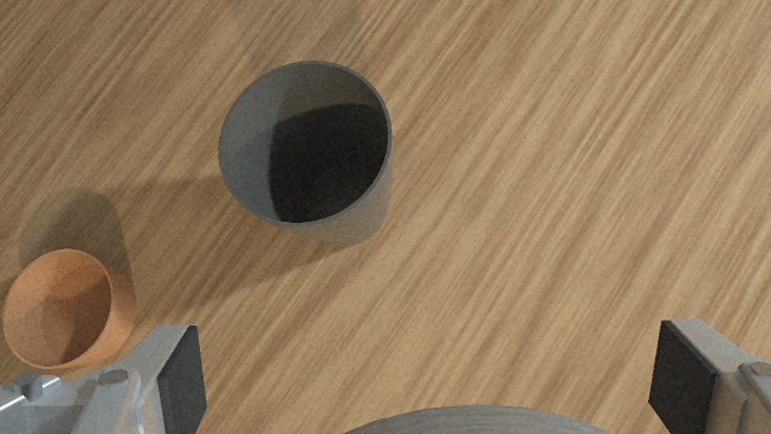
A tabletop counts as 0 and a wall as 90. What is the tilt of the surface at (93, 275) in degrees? Approximately 0°
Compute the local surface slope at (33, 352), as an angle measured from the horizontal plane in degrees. Approximately 85°
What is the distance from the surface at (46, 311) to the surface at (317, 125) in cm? Approximately 21.0 cm
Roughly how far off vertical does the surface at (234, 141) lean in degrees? Approximately 5°
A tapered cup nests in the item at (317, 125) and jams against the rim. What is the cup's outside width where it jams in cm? Approximately 7.7 cm
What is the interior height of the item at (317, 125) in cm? Approximately 9.4 cm
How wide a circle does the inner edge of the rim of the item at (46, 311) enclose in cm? Approximately 6.6 cm
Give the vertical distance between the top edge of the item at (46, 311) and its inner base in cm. Approximately 2.7 cm
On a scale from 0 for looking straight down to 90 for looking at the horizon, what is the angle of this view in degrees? Approximately 18°
